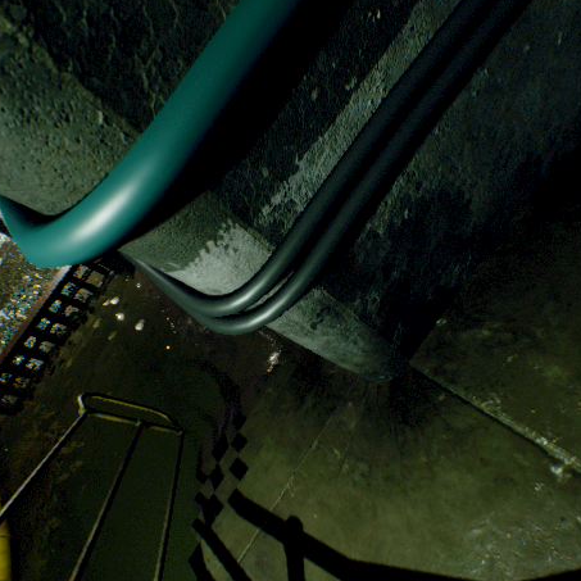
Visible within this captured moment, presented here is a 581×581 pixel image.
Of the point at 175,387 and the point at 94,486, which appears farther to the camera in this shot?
the point at 94,486

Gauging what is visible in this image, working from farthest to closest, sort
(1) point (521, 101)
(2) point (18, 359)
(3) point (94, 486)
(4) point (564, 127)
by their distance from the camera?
1. (2) point (18, 359)
2. (3) point (94, 486)
3. (4) point (564, 127)
4. (1) point (521, 101)

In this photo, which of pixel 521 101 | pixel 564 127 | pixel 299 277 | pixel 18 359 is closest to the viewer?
pixel 299 277

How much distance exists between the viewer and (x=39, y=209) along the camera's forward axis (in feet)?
3.11

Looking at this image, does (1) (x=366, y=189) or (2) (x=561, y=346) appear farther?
(2) (x=561, y=346)

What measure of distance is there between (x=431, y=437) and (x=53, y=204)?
68.0 inches

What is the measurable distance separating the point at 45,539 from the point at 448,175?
5.42m

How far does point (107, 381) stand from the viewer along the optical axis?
5435 mm

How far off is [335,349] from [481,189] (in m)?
0.97

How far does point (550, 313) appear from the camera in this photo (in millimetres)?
1777

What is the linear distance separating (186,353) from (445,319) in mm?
3099

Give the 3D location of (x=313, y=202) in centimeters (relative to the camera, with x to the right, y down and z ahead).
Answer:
(7, -26, 122)

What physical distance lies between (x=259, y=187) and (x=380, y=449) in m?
1.45

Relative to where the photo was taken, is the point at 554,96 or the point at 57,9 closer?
the point at 57,9

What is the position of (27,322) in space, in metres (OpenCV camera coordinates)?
(-3.62, 0.44, 5.85)

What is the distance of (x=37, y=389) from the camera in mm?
6453

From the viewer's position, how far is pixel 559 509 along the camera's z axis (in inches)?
58.2

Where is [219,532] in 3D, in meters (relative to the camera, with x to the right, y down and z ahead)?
(-0.39, 1.35, 2.30)

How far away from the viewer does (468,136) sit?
1580 millimetres

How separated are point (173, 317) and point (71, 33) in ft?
13.9

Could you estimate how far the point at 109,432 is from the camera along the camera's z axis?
4935mm

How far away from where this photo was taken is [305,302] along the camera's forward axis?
1.43 meters

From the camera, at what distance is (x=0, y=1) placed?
66 centimetres
